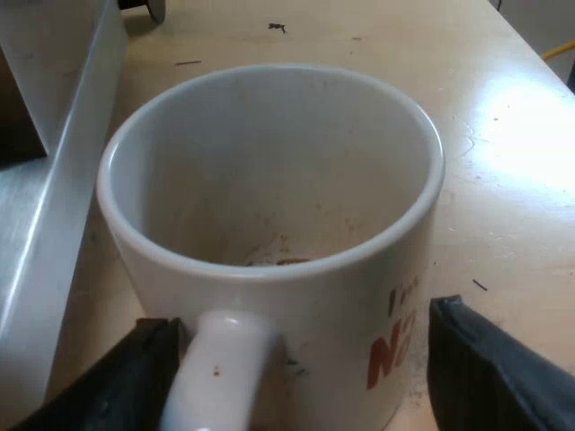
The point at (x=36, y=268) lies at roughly 17.6 centimeters from the camera.
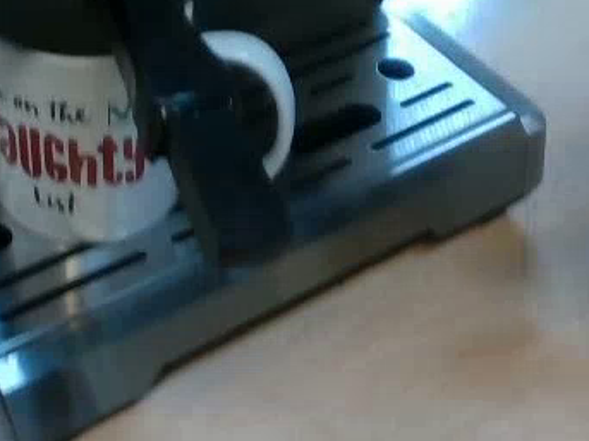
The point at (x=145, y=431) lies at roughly 42.8 centimeters from the camera.
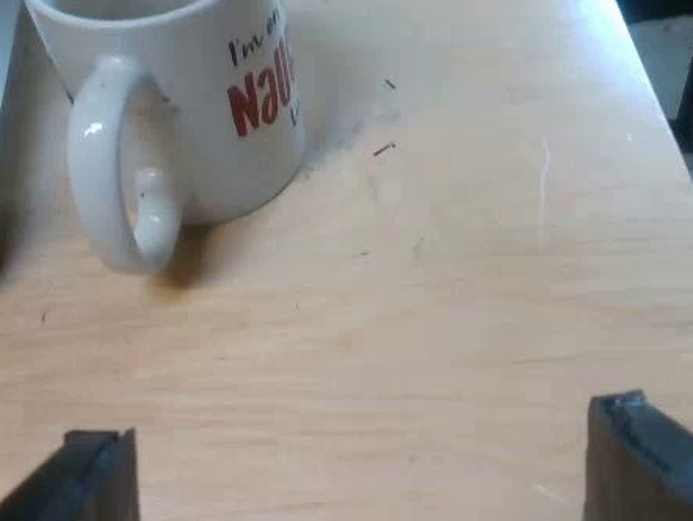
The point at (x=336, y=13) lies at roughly 42.8 centimeters from the camera.
